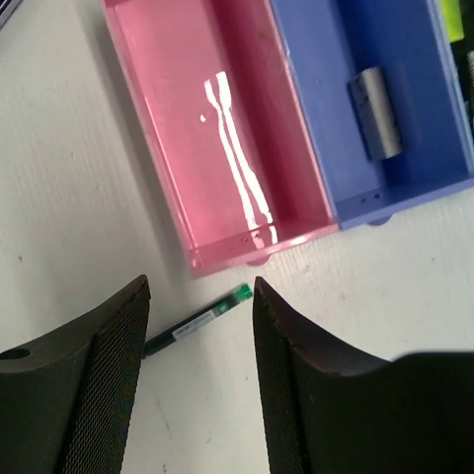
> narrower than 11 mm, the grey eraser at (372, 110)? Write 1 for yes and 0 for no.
0
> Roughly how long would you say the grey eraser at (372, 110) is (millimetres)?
~54 mm.
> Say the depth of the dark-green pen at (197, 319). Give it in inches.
~9.9 in.
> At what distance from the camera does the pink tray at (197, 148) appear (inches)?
~9.7 in.
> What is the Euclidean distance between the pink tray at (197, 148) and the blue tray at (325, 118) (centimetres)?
~8.5 cm.
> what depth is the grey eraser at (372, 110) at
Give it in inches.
~9.2 in.
